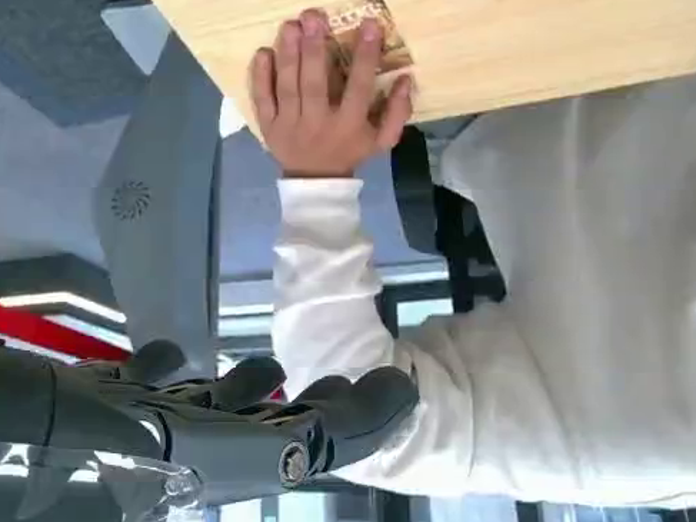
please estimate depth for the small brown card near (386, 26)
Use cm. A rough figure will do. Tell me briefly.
Maybe 43cm.

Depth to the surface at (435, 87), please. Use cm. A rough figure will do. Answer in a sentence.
It's roughly 51cm from the lens.

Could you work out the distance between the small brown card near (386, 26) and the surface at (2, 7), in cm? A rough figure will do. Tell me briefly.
Looks like 122cm.

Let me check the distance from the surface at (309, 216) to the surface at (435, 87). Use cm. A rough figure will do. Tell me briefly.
Best guess: 15cm.

